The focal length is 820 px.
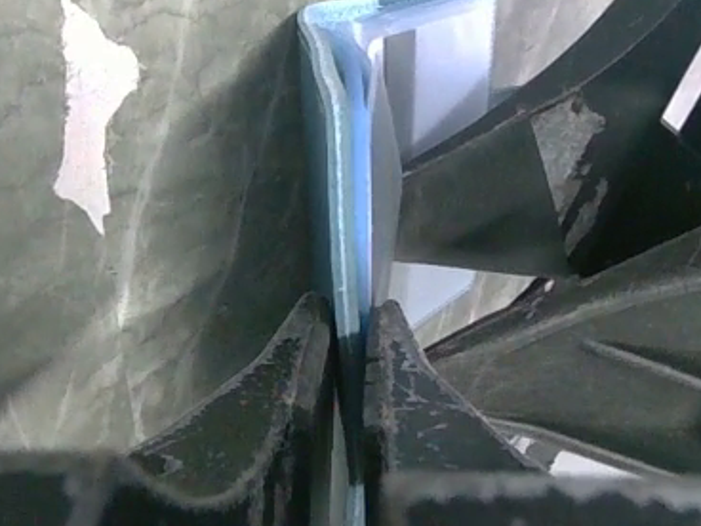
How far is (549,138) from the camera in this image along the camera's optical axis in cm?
19.4

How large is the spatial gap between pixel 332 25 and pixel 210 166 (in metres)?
0.04

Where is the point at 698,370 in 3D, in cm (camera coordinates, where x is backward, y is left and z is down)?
(-16.4, -7.1, 2.2)

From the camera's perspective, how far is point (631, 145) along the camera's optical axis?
0.667 feet

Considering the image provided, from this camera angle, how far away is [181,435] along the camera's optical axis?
89 mm

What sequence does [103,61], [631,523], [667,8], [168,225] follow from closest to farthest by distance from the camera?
1. [631,523]
2. [103,61]
3. [168,225]
4. [667,8]

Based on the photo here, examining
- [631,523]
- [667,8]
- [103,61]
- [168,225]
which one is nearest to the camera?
[631,523]

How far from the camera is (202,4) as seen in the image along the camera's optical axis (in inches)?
6.10

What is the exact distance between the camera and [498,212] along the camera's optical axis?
20.1 cm

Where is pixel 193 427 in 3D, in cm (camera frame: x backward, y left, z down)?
(-9.0, 1.7, 1.7)

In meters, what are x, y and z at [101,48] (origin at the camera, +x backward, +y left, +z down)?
(-0.140, 0.042, -0.037)

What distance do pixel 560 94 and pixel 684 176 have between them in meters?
0.04

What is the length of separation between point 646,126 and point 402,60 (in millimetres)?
65

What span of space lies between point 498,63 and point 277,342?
6.68 inches

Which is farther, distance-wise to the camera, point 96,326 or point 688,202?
point 688,202

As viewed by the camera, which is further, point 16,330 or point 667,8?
point 667,8

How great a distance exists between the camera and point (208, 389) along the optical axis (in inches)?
7.43

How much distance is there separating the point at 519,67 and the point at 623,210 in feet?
0.27

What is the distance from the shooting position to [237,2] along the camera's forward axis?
6.38 inches

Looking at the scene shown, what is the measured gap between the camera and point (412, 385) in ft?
0.34

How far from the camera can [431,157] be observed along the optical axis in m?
0.19

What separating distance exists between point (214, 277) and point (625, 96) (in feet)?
0.35

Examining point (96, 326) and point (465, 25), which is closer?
point (96, 326)
